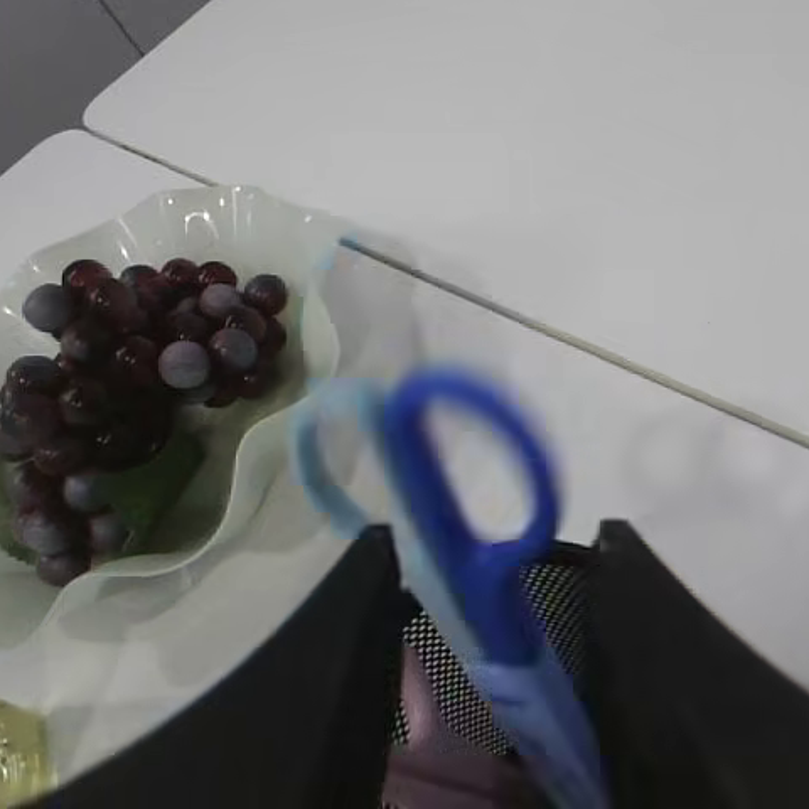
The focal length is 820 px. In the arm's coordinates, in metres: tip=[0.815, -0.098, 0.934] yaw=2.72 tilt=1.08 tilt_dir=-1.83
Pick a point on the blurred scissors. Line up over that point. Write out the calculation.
Blurred scissors: at (467, 487)
Going straight down, the gripper lands at: (638, 754)
Error right in the picture ≈ -0.054 m
Error up in the picture ≈ 0.099 m
Picture right, in the arm's axes = (cos(yaw), sin(yaw)) = (cos(2.72), sin(2.72)) = (-0.912, 0.409)
Picture up, in the arm's axes = (-sin(yaw), cos(yaw)) = (-0.409, -0.912)
Move = error right · picture right + error up · picture up = -0.054 · (-0.912, 0.409) + 0.099 · (-0.409, -0.912) = (0.009, -0.112) m
Goal = tip + move = (0.815, -0.098) + (0.009, -0.112) = (0.824, -0.210) m
Length of the move = √(0.009² + (-0.112)²) = 0.112 m
Lined up already (within 0.02 m)? 0.112 ≥ 0.02, so no
